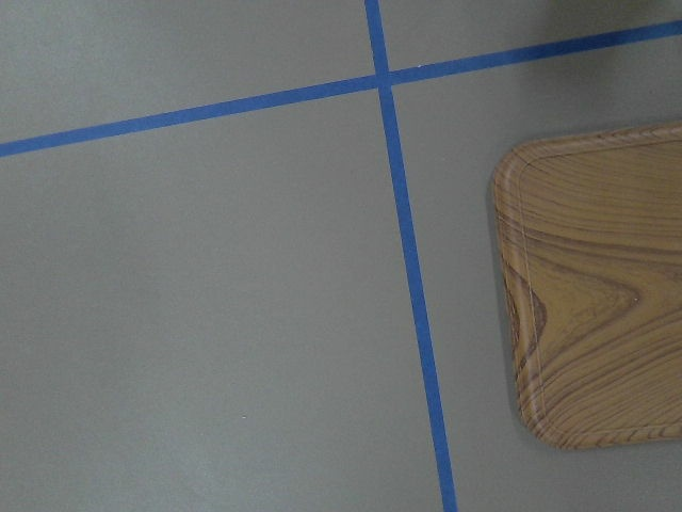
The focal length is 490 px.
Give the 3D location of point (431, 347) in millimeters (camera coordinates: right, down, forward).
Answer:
(66, 65, 362)

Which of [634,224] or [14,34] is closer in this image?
[634,224]

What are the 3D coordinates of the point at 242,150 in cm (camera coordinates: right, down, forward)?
(-7.3, -7.9, 36.6)

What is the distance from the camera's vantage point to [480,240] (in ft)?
1.168

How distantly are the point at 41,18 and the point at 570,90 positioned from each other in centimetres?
39.7

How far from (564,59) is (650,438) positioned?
0.270 metres

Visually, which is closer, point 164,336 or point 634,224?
point 634,224

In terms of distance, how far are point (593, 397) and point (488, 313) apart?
0.292 feet

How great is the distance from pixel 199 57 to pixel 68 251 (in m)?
0.178

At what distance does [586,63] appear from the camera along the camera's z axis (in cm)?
34.8

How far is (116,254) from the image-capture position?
376mm

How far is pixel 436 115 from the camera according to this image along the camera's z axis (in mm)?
356

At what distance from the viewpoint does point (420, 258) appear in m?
0.360

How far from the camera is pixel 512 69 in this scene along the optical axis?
1.153 ft

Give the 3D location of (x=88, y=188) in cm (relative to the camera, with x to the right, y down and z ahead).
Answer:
(-19.1, -5.3, 37.6)

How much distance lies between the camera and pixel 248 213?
1.206ft

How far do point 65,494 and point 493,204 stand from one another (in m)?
0.395

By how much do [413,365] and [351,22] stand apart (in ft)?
0.830

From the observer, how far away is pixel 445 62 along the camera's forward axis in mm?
354

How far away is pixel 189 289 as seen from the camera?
373 mm

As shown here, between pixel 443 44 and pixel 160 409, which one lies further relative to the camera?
pixel 160 409
